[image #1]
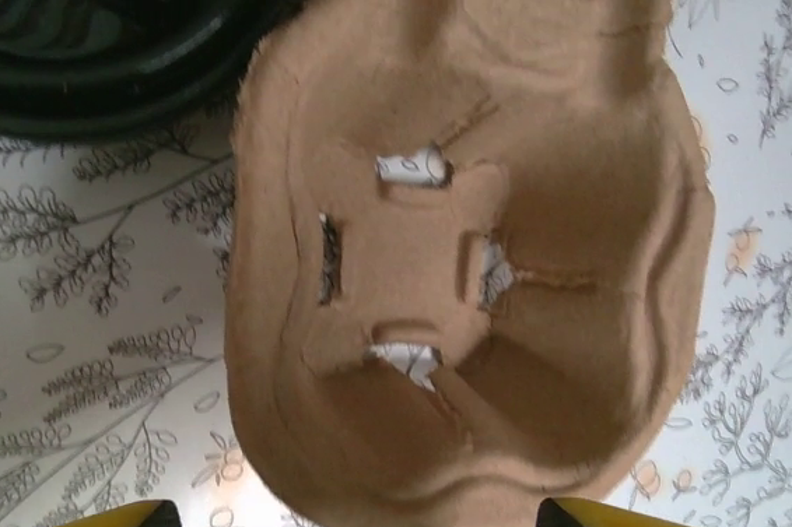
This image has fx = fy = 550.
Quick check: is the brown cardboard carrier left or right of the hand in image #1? right
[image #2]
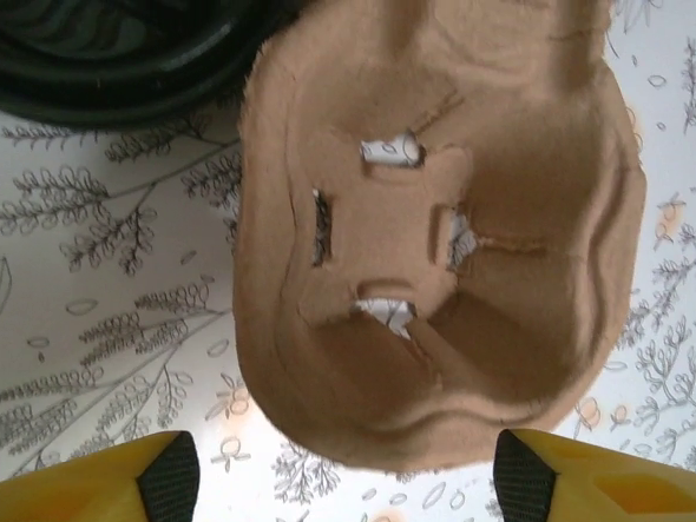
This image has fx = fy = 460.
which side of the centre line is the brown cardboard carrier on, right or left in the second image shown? right
